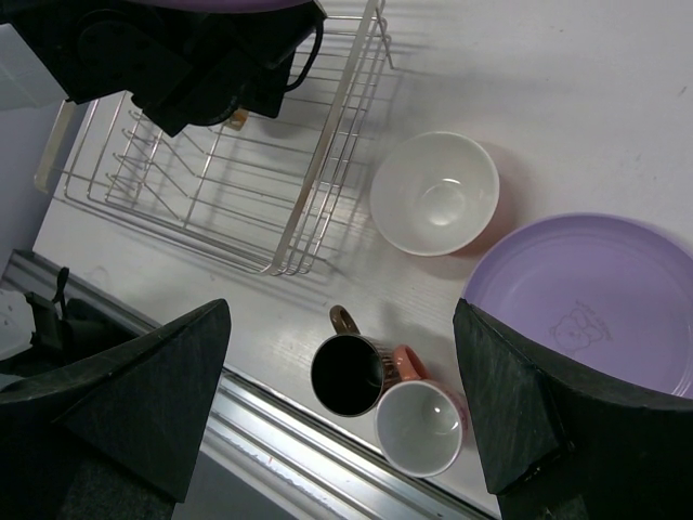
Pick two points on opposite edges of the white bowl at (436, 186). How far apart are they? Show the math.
True size ≈ 11.6 cm
Edges: (399, 247), (471, 140)
Apparent size = √((471 − 399)² + (247 − 140)²) = 129 px
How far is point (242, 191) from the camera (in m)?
0.55
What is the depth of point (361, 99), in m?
0.49
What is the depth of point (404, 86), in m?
0.48
